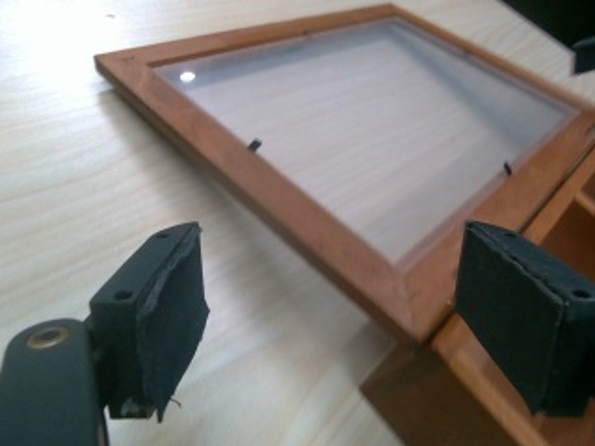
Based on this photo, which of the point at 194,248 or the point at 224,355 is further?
the point at 224,355

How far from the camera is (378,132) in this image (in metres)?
0.258

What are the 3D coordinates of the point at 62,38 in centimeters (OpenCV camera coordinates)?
(-12.8, -10.0, 21.4)

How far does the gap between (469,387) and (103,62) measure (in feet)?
0.679

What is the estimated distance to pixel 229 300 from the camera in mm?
161

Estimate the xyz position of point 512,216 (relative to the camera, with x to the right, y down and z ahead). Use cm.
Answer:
(9.2, -0.3, 17.4)

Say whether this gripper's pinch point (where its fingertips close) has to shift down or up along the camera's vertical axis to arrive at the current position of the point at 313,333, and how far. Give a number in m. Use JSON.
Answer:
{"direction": "down", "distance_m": 0.039}

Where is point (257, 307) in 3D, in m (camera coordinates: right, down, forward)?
(-0.016, 0.034, 0.162)

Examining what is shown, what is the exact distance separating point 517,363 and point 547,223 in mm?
115

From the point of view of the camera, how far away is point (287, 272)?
17.6 cm

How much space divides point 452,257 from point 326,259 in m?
0.047

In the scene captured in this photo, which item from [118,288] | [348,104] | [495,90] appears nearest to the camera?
[118,288]

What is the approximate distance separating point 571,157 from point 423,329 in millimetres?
169

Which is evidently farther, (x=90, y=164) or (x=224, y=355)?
(x=90, y=164)

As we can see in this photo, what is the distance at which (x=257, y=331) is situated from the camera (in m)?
0.157

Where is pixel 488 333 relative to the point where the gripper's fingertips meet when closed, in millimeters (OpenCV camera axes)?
(32, 17, -27)

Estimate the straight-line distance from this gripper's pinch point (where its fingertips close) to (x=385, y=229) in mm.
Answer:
104

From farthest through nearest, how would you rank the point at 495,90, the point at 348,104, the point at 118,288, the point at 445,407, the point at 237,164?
the point at 495,90 > the point at 348,104 > the point at 237,164 > the point at 445,407 > the point at 118,288

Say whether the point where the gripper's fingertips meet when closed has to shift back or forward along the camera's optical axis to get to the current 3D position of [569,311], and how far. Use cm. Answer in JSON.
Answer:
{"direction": "back", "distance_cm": 4.8}

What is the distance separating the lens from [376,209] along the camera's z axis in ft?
0.712

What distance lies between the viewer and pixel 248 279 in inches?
6.62

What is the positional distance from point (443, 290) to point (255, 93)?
0.167 meters

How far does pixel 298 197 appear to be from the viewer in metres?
0.160

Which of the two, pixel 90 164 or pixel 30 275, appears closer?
pixel 30 275

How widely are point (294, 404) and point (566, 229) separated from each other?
0.508 ft

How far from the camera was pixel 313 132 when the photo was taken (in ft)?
0.776

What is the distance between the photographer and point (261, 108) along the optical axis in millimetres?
233
